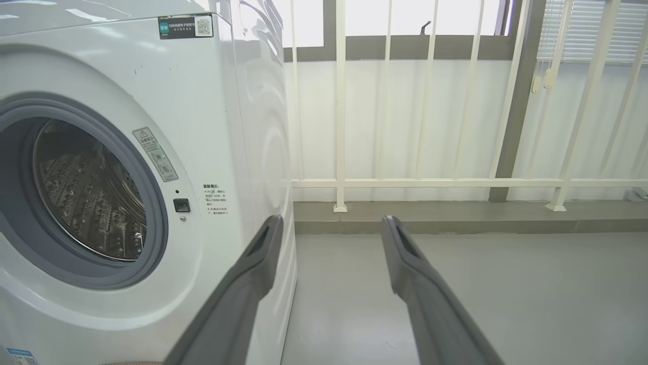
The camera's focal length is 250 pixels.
Query: Tell me the distance from the viewpoint to the surface at column 178, row 224.
Result: 392 millimeters.
Query: In this image, is the surface at column 316, row 248 over 500 millimeters away from the camera?
Result: Yes.
Query: Work out whether the surface at column 190, row 69 or the surface at column 307, row 279 is the more distant one.
Result: The surface at column 307, row 279.
Query: What's the camera depth reading for the surface at column 565, row 85?
Result: 1125 millimeters.
Query: Guess how far the surface at column 541, row 47 is from the lens.
Result: 1096 millimeters.
Query: What's the depth to the surface at column 270, row 63?
Result: 503 millimeters.
Query: What's the spatial distance between the surface at column 307, row 279 and the surface at column 316, row 248?
Result: 224 millimeters.
